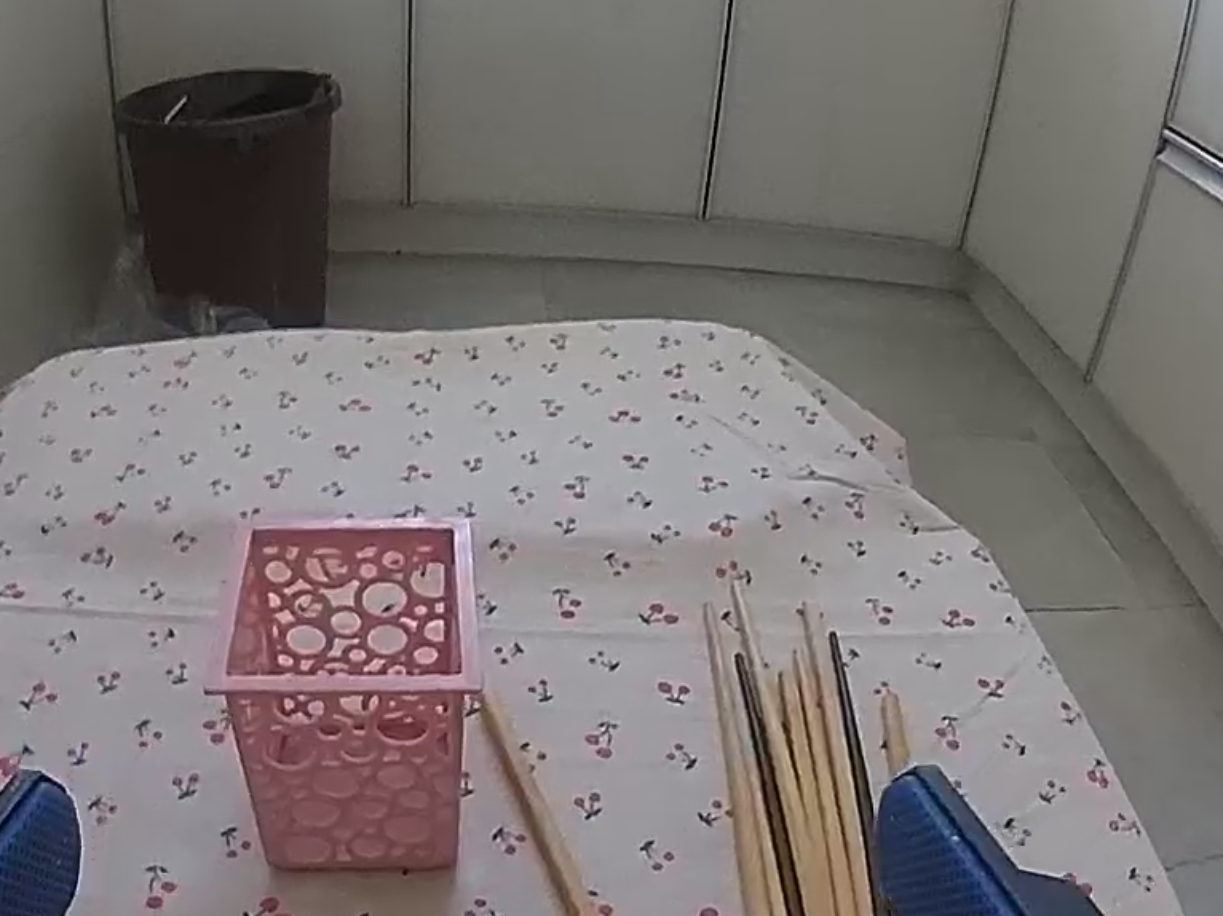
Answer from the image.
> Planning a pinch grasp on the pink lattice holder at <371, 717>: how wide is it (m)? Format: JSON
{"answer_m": 0.069}
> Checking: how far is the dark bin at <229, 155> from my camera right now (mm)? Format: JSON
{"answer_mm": 953}
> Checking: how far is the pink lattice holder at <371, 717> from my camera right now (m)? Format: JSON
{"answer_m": 0.274}
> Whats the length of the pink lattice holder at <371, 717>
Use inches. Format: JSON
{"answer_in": 4.7}
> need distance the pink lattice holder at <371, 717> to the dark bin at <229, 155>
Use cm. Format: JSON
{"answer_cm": 83.4}
